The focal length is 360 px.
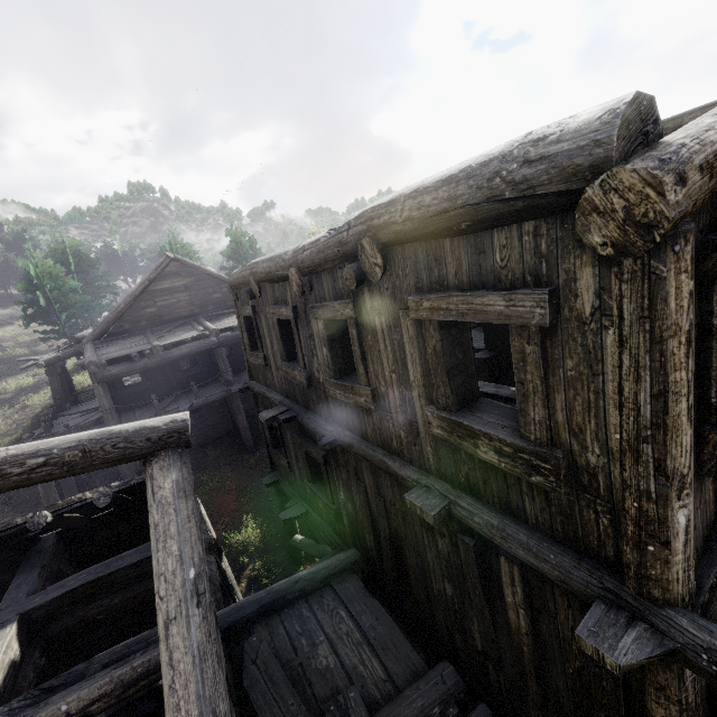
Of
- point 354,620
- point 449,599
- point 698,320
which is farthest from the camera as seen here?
point 354,620

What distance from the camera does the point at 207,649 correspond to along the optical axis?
2955mm

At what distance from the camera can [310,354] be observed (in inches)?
236

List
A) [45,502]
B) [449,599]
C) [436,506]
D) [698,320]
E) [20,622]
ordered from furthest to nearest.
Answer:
[45,502] > [20,622] > [449,599] > [436,506] > [698,320]

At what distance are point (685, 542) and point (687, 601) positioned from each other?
421 mm

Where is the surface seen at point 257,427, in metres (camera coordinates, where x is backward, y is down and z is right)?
(-18.00, 3.46, -5.09)

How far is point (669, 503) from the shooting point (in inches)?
81.9

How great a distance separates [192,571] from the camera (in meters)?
3.35

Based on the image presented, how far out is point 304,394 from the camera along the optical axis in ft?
22.5

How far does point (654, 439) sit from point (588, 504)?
28.4 inches

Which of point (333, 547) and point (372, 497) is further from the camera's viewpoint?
point (333, 547)

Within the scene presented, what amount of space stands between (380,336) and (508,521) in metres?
2.19

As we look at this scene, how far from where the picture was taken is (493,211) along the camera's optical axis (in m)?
2.39

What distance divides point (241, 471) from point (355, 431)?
38.7ft

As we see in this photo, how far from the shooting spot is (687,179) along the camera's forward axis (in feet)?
5.65

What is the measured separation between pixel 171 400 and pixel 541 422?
52.4 feet

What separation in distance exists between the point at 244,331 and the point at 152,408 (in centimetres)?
898

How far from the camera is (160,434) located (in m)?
4.15

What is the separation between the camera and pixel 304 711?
3754 mm

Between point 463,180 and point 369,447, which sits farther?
point 369,447

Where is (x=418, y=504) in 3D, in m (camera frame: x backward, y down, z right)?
(-3.70, 1.51, 0.62)

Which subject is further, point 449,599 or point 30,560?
point 30,560

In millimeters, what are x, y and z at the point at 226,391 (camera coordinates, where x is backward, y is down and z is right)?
(-15695, 1447, -5763)
